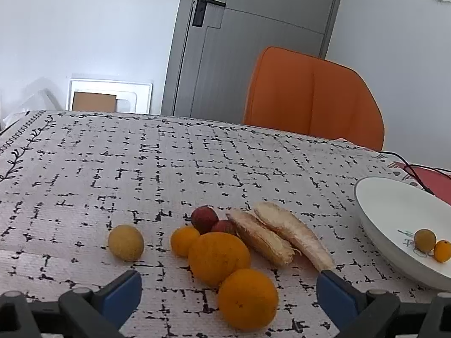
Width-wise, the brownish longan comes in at 29mm.
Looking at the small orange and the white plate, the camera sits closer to the small orange.
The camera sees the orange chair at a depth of 865mm.
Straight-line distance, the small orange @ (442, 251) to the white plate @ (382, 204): 99mm.
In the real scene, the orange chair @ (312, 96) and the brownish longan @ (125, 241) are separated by 793mm, point to point.
